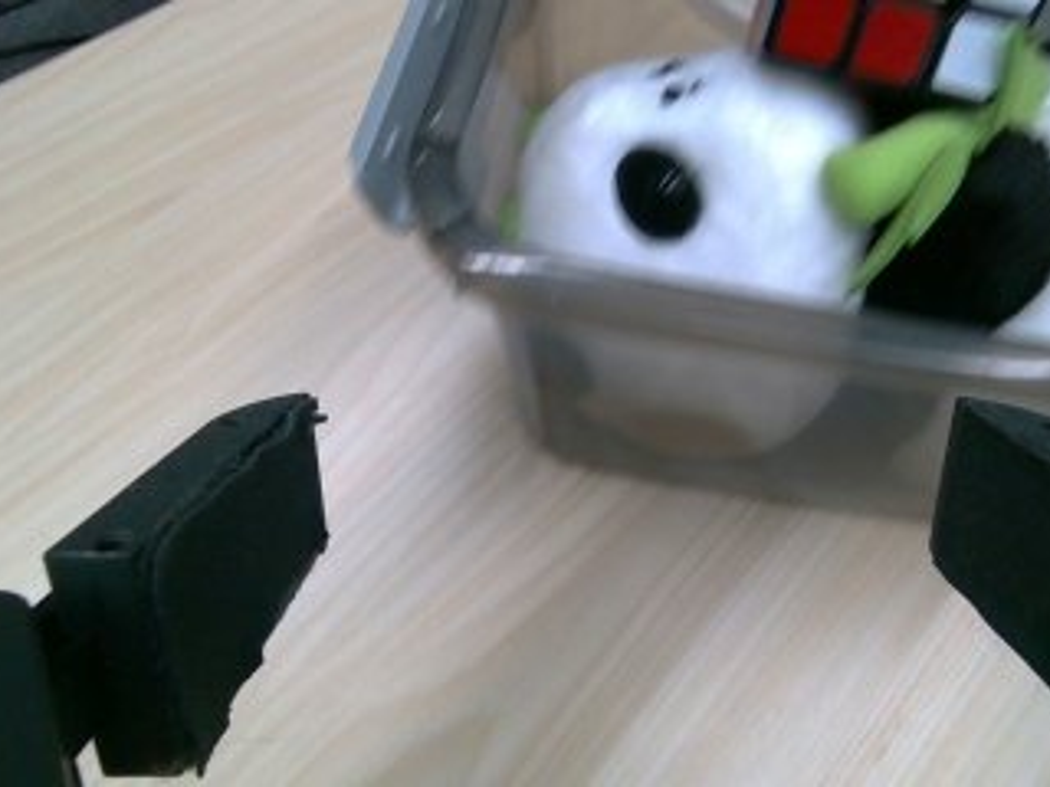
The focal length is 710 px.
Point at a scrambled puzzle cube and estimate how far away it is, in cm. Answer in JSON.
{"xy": [900, 44], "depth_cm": 16.8}
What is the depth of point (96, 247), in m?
0.293
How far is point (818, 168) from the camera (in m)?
0.169
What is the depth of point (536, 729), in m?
0.217
